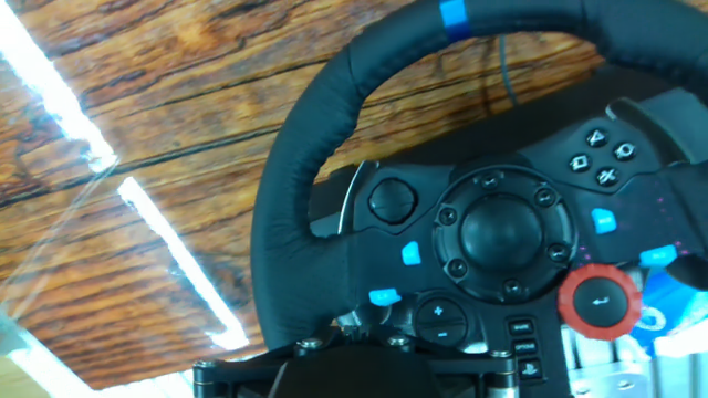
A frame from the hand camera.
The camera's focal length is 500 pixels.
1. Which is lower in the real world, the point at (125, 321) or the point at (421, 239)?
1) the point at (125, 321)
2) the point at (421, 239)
1)
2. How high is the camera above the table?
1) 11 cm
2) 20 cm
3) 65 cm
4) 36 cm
4)
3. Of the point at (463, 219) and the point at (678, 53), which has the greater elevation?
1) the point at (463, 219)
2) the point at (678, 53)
1)
